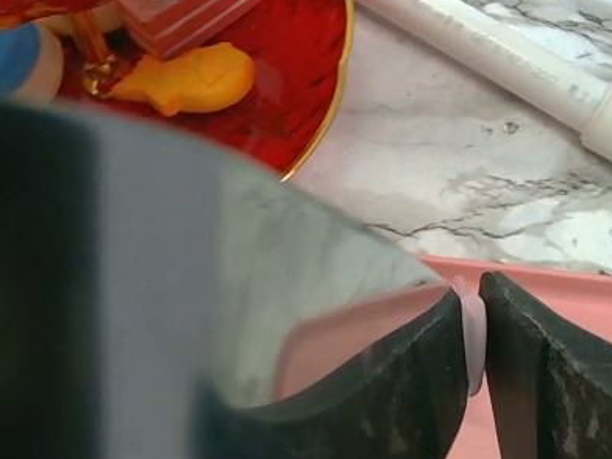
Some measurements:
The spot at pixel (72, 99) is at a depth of 29.5 centimetres.
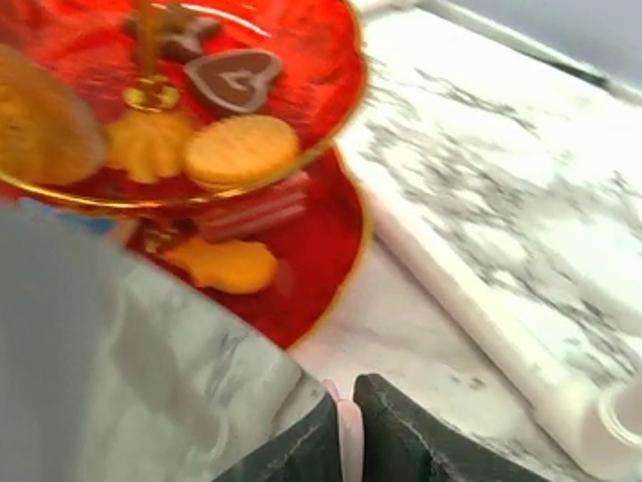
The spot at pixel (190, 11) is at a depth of 36.3 centimetres.
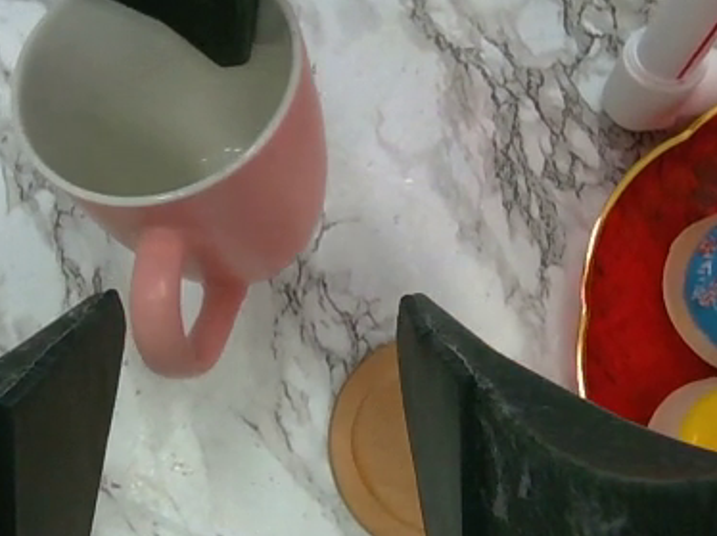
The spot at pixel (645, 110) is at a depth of 33.2 centimetres.
